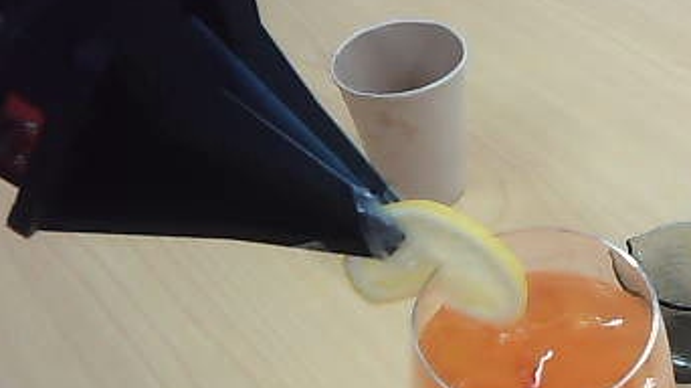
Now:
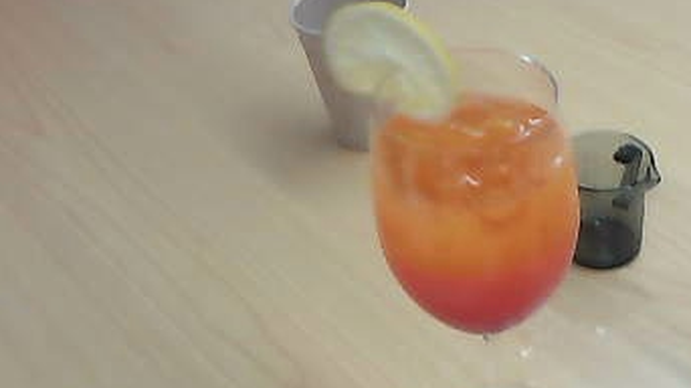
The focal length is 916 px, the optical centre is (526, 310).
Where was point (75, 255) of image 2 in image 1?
[89, 338]
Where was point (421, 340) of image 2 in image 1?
out of view
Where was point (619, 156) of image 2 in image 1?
out of view
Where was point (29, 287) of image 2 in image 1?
[37, 379]
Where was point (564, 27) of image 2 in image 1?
[642, 55]
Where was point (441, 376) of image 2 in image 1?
out of view
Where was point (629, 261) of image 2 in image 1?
out of view
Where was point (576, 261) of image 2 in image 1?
hidden
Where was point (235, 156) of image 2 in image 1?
hidden
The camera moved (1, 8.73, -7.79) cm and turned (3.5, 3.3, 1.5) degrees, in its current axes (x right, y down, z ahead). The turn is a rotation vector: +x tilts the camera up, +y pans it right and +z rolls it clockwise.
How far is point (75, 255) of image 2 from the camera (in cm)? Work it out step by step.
In image 1: (89, 338)
Lens distortion: small
Without the rotation = (89, 338) rotated by (-3.5, -3.3, -1.5) degrees = (22, 408)
Disparity in y = 408 - 255 = 153 px
Pixels from centre = 408 - 310 = 98 px
Depth = (focal length * move down - pixels from centre * move ahead) / disparity = (916 * 8.73 - 98 * (-7.79)) / 153 = (7996.68 - (-763.42)) / 153 = 8760.1 / 153 = 57.3 cm
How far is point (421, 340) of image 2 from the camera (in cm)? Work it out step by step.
In image 1: out of view, so can't triangulate
Depth by eye ~ 51.0 cm
